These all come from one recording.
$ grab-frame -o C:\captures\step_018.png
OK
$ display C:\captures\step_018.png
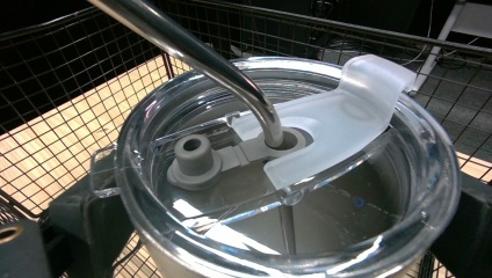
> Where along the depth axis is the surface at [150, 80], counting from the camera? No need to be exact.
18 in.
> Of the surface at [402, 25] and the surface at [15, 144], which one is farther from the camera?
The surface at [402, 25].
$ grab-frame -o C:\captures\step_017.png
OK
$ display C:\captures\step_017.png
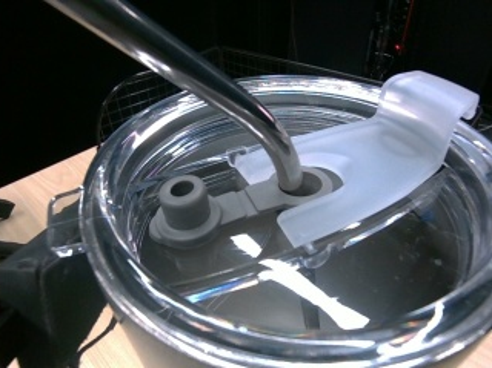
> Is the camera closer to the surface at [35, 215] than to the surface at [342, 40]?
Yes.
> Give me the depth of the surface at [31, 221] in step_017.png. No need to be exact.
17 in.
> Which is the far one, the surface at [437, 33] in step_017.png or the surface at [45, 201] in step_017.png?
The surface at [437, 33] in step_017.png.
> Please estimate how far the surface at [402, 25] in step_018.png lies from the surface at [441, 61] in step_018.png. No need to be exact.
18 in.
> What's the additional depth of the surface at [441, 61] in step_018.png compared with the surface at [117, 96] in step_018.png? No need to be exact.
49 in.
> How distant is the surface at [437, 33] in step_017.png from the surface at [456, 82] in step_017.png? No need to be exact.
11 in.
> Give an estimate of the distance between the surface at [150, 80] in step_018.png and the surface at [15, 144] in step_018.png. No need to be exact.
8 in.
